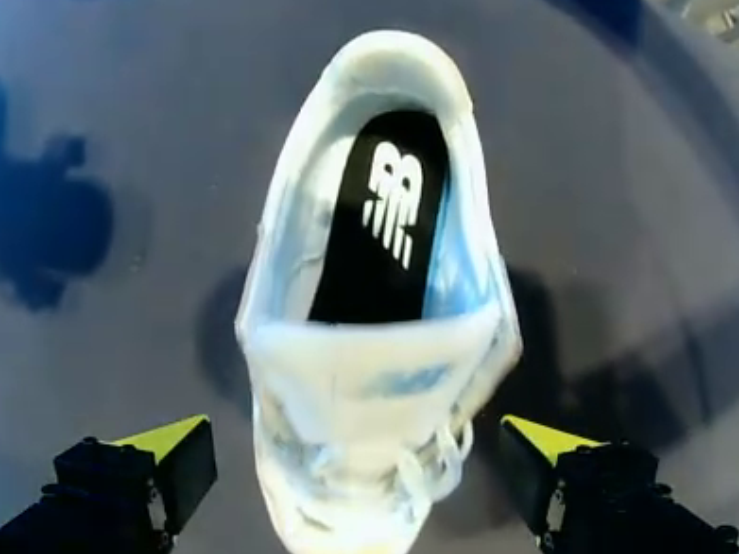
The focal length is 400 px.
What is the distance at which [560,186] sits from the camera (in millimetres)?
242

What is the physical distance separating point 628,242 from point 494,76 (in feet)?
0.494

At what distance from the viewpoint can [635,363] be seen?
0.242 meters

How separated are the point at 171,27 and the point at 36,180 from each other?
163 mm

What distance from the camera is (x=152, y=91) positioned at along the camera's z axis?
0.235 meters

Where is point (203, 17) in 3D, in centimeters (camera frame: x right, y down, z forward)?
(-12.4, -19.5, 23.6)

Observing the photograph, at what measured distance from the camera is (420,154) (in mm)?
188

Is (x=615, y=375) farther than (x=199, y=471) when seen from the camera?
Yes

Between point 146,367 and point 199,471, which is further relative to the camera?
point 146,367

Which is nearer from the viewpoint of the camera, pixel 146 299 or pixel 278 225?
pixel 278 225

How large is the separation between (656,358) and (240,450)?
1.007 feet

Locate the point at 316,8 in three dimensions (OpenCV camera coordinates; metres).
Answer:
(-0.037, -0.192, 0.239)

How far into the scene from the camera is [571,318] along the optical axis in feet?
0.791

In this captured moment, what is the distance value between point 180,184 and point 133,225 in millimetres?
44

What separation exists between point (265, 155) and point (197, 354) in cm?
13.3

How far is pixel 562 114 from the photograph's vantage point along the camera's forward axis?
24.2 centimetres

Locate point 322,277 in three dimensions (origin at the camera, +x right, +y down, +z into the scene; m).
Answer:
(-0.024, 0.000, 0.204)

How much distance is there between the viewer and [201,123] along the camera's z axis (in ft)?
0.773

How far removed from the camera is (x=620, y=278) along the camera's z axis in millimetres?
242

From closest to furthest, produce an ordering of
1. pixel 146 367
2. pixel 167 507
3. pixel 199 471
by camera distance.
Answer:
1. pixel 167 507
2. pixel 199 471
3. pixel 146 367

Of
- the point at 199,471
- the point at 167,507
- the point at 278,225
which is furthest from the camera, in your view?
the point at 278,225

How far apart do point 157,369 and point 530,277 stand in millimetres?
249

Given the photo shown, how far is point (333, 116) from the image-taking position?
156mm
